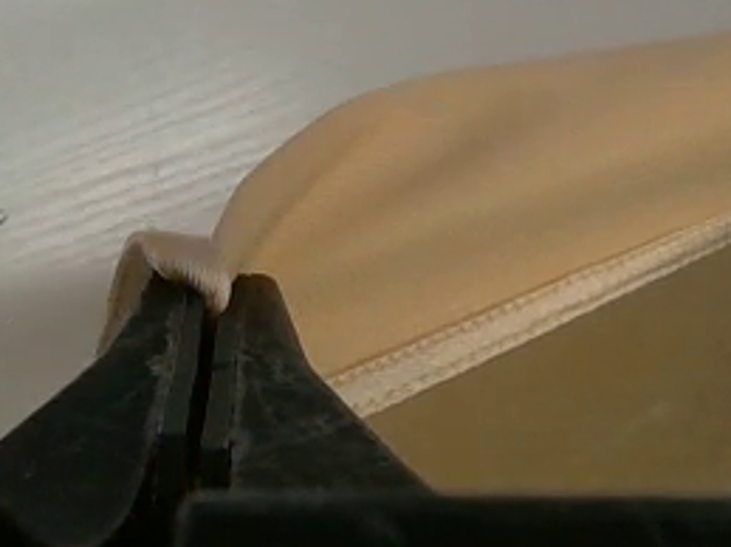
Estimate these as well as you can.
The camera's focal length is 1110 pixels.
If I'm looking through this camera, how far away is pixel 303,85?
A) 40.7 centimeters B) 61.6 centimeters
A)
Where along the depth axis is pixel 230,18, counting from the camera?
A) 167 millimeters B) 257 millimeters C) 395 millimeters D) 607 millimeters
C)
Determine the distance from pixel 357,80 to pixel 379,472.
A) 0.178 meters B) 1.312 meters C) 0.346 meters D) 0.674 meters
C)
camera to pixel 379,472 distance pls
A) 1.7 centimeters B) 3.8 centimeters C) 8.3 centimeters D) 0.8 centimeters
C)
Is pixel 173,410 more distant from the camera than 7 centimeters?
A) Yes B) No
A)
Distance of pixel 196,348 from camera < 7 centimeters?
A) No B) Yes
A)
